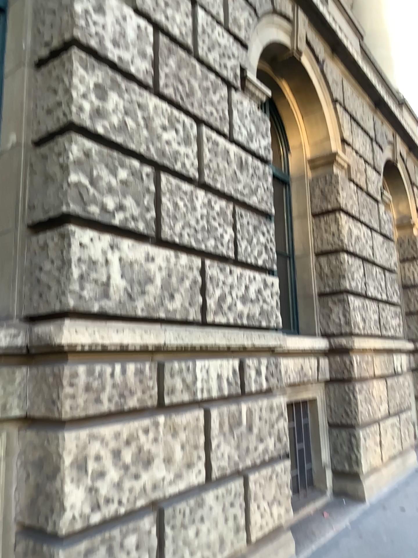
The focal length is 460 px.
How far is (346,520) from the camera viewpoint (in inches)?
173

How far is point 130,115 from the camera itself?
2.85m

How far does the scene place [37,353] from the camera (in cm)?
238

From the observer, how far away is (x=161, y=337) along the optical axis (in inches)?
109

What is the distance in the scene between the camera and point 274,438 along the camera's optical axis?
373cm

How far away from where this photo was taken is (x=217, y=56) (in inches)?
152

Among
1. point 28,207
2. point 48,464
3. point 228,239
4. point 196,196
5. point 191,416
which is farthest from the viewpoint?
point 228,239

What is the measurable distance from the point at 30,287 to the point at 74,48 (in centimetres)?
136

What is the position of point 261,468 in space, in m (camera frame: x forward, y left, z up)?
(3.54, -0.41, -1.50)

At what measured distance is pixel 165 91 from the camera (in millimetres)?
3172

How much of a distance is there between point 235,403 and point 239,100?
256cm

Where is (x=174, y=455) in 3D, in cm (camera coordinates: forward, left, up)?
(278, 20, -110)

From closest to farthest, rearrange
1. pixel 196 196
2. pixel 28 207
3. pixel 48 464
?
pixel 48 464 < pixel 28 207 < pixel 196 196

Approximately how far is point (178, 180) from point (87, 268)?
1.04 meters

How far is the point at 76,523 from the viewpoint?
7.15ft

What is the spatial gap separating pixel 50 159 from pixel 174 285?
3.44ft

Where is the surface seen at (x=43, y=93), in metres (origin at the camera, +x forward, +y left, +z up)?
(2.66, 0.95, 1.03)

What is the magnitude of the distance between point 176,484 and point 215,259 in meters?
1.52

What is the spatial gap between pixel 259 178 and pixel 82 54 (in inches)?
77.2

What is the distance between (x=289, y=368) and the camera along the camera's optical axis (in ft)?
15.8

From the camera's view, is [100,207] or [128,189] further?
[128,189]

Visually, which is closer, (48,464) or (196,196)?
(48,464)

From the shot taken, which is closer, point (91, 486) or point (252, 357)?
point (91, 486)
